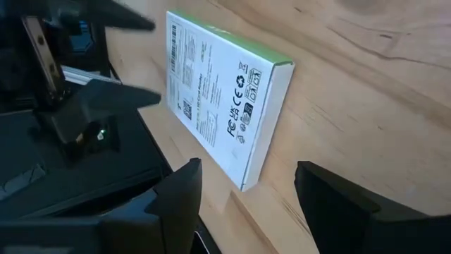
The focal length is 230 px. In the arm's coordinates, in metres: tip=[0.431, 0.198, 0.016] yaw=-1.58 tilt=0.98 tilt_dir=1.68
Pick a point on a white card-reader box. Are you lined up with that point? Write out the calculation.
White card-reader box: pixel (229, 75)
Going straight down, the gripper lands at: (267, 159)
Gap right in the image: about -0.022 m
Gap up in the image: about 0.040 m
Image right, in the arm's axes = (cos(yaw), sin(yaw)) = (cos(-1.58), sin(-1.58)) = (-0.009, -1.000)
Image up, in the arm's axes = (-sin(yaw), cos(yaw)) = (1.000, -0.009)
Move = gap right * image right + gap up * image up = -0.022 * (-0.009, -1.000) + 0.040 * (1.000, -0.009) = (0.040, 0.022) m
Target = tip + move = (0.431, 0.198) + (0.040, 0.022) = (0.471, 0.220) m
Distance to move = sqrt(0.040^2 + 0.022^2) = 0.046 m
Lined up (within 0.02 m)? 0.046 >= 0.02, so no
